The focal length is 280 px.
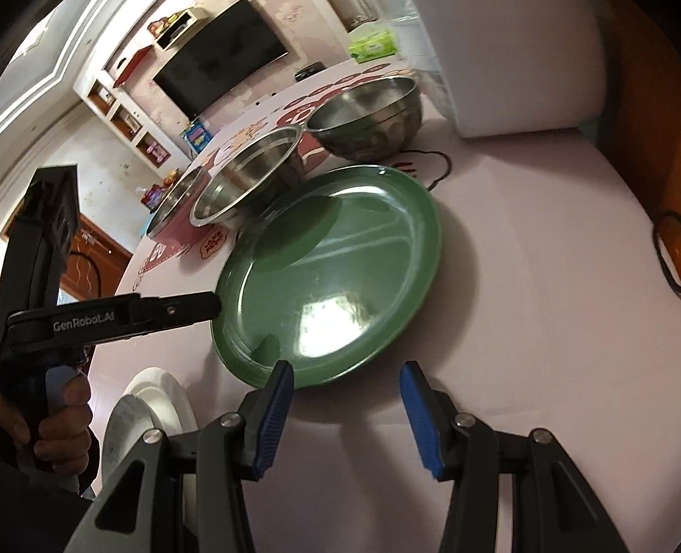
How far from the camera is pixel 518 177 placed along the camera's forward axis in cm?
15.6

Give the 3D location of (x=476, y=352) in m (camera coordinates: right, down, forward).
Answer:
(0.065, 0.035, 0.115)

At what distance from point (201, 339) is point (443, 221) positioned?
0.727 feet

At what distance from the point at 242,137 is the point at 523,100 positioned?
0.624 m

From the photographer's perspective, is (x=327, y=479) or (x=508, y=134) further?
(x=508, y=134)

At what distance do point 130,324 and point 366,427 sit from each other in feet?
0.414

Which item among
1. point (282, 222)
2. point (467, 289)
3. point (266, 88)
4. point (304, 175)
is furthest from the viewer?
point (266, 88)

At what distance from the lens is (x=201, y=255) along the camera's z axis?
312mm

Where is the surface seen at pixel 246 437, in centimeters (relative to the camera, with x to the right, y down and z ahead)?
(-2.8, 4.7, 6.8)

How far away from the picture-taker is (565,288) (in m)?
0.106

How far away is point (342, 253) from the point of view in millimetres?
181

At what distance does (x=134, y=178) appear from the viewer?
291.1 centimetres

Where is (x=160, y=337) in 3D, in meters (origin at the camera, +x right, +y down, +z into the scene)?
(-0.212, 0.067, 0.267)

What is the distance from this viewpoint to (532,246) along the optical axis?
127 mm

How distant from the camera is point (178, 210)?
28.0 cm

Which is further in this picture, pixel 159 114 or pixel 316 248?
pixel 159 114

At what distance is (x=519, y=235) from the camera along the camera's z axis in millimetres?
135

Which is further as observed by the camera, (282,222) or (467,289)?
(282,222)

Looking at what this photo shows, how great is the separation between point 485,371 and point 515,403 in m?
0.022

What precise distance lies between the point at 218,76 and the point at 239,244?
2.284 m

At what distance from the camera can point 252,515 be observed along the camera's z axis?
112 millimetres

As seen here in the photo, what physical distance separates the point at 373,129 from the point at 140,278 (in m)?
0.492

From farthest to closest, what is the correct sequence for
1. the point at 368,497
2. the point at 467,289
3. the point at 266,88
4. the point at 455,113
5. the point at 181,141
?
1. the point at 181,141
2. the point at 266,88
3. the point at 455,113
4. the point at 467,289
5. the point at 368,497
